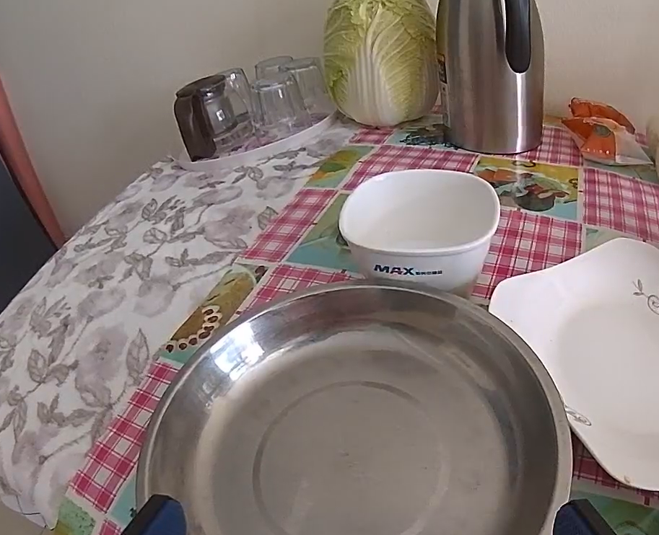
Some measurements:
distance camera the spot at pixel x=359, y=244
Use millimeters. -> Maybe 282 mm.
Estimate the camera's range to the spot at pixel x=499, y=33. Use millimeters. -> Its depth is about 407 mm.
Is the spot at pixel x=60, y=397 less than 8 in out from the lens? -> No.
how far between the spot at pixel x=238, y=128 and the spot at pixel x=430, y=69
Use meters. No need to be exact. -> ~0.28 m
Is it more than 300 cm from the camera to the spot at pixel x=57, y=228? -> No.
